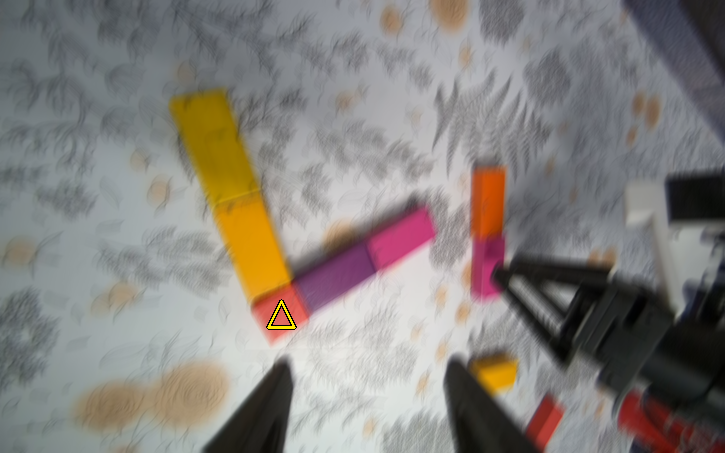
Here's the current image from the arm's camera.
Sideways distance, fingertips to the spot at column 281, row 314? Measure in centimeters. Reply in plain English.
Roughly 5.9 cm to the left for the spot at column 281, row 314.
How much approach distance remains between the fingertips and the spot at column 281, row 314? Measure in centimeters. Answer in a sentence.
That'd be 7.0 cm.
